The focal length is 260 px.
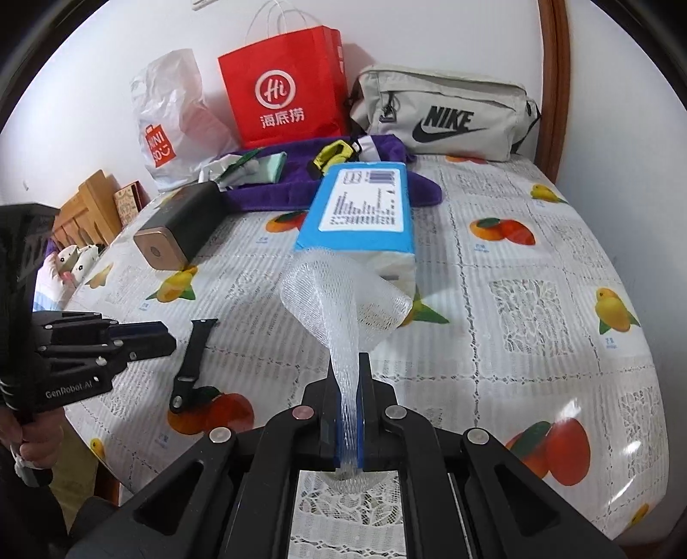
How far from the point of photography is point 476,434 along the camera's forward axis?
6.1 cm

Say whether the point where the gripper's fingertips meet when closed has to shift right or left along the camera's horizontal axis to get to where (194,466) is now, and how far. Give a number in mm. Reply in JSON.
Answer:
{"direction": "left", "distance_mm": 41}

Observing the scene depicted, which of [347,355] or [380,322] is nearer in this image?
[347,355]

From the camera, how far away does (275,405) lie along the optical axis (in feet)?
0.55

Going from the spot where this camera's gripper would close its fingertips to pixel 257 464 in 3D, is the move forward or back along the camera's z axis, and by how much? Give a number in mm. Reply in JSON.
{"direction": "back", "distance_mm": 77}

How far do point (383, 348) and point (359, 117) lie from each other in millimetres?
458

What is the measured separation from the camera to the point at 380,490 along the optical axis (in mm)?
121

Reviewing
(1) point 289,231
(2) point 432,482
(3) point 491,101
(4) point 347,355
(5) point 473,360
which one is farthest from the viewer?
(3) point 491,101

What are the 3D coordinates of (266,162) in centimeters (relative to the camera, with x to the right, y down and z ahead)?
(-14.4, -22.6, 40.4)

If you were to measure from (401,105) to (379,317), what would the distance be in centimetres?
43.3

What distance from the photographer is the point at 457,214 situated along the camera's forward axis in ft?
0.96

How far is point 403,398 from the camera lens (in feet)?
0.53

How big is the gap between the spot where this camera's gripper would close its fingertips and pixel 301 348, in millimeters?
75

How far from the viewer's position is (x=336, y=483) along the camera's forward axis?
93 millimetres

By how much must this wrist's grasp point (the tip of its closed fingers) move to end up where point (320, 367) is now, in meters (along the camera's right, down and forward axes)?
(-0.022, 0.017, 0.054)

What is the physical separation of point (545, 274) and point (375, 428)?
24.6 centimetres

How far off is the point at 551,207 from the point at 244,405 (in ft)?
1.48

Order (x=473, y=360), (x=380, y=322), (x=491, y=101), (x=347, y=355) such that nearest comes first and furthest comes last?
(x=347, y=355) → (x=380, y=322) → (x=473, y=360) → (x=491, y=101)

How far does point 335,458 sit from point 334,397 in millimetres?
26

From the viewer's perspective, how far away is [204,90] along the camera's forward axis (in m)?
0.46

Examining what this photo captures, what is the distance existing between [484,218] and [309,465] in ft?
1.03

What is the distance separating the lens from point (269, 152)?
1.537ft

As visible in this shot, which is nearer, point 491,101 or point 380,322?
point 380,322

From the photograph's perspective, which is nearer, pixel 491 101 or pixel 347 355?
pixel 347 355

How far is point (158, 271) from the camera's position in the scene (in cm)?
29.4

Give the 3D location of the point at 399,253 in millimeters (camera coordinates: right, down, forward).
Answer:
(34, -27, 177)

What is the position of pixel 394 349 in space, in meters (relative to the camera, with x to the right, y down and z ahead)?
(0.033, 0.041, 0.186)
